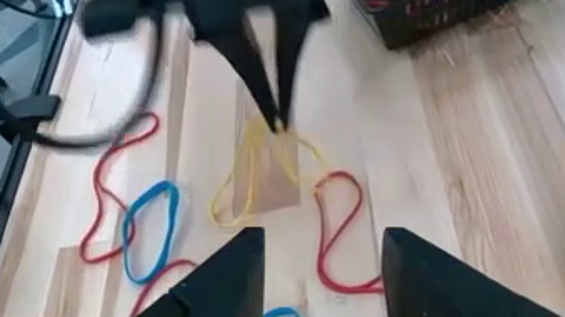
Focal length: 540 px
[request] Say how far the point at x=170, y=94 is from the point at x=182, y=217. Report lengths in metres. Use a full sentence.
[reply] The direct distance between the point at x=170, y=94 and the point at x=182, y=217 works out to 0.126 m.
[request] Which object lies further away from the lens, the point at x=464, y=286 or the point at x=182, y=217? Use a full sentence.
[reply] Looking at the point at x=464, y=286 and the point at x=182, y=217, the one further back is the point at x=182, y=217.
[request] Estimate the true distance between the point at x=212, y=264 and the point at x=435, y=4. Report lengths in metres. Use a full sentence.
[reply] In the real scene, the point at x=212, y=264 and the point at x=435, y=4 are separated by 0.331 m, point to point.
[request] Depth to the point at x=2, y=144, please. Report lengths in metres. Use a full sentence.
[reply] Measured from the camera, the point at x=2, y=144 is 0.475 m away.
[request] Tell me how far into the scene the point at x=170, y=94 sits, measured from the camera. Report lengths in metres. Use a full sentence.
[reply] Measured from the camera, the point at x=170, y=94 is 0.447 m away.
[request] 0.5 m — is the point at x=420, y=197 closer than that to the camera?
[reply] Yes.
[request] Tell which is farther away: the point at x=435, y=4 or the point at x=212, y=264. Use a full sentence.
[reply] Of the two, the point at x=435, y=4 and the point at x=212, y=264, the farther is the point at x=435, y=4.
